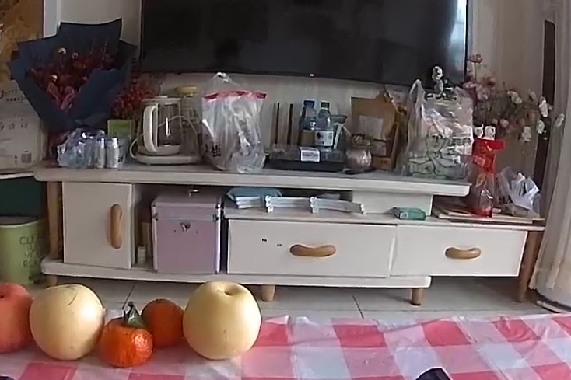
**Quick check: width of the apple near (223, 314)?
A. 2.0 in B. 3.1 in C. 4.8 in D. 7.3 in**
B

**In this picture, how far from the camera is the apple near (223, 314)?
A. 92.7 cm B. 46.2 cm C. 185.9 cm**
B

